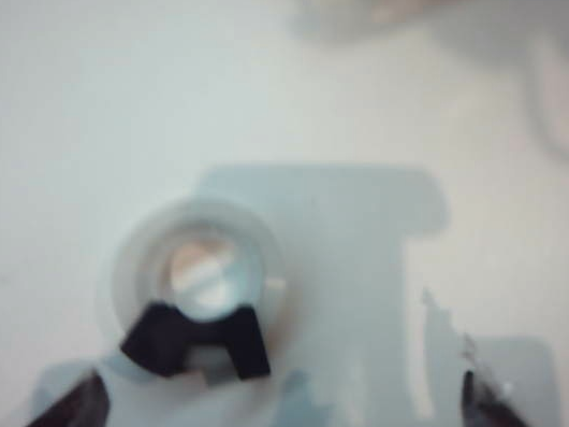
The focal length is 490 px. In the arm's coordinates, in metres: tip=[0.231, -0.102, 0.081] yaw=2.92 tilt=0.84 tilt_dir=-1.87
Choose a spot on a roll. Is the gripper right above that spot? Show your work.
Roll: pixel (199, 275)
Going straight down, the gripper lands at: (280, 381)
Gap right in the picture ≈ -0.027 m
Gap up in the picture ≈ 0.031 m
Picture right, in the arm's axes = (cos(yaw), sin(yaw)) = (cos(2.92), sin(2.92)) = (-0.976, 0.220)
Picture up, in the arm's axes = (-sin(yaw), cos(yaw)) = (-0.220, -0.976)
Move = gap right * picture right + gap up * picture up = -0.027 * (-0.976, 0.220) + 0.031 * (-0.220, -0.976) = (0.020, -0.036) m
New position = tip + move = (0.231, -0.102) + (0.020, -0.036) = (0.251, -0.138) m
Length of the move = sqrt(0.020^2 + (-0.036)^2) = 0.041 m
Lined up (within 0.02 m)? 0.041 >= 0.02, so no
